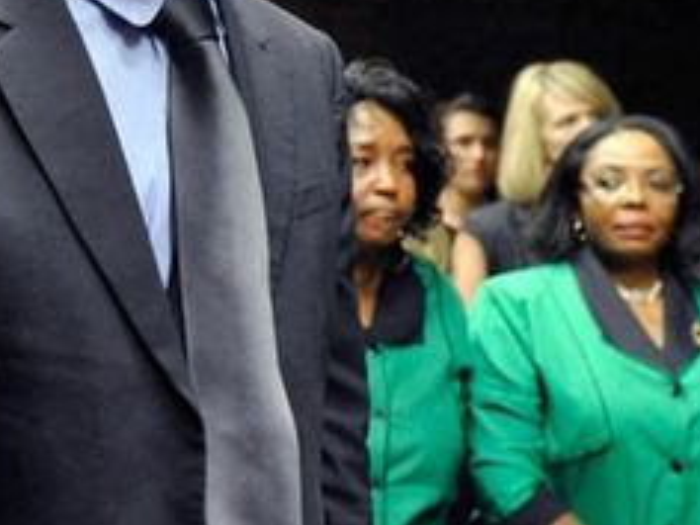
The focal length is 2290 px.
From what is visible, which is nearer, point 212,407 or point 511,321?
point 212,407

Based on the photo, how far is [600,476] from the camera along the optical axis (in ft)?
10.3

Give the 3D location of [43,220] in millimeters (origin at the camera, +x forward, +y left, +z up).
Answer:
(1397, 188, 25)

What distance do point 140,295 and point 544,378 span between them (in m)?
1.79

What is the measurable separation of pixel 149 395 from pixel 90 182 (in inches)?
5.4

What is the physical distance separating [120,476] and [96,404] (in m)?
0.05

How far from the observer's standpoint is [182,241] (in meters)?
1.46

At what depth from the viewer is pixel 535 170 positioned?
15.0 ft

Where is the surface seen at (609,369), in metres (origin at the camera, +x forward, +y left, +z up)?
(3.14, -0.35, -0.14)

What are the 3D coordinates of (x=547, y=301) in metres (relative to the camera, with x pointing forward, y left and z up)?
(3.20, -0.27, -0.05)

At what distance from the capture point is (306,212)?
158 centimetres

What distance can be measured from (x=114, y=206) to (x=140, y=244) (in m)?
0.03

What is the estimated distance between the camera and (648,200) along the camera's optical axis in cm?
328

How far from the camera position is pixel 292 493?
1.51 meters

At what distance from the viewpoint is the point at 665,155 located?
10.9 ft

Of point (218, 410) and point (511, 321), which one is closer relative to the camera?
point (218, 410)

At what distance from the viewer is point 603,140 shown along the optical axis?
3.34 m

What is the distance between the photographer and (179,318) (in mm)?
1454

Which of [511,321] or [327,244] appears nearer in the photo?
[327,244]

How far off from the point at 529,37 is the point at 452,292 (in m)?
4.24

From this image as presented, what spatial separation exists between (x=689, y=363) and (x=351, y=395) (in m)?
1.57
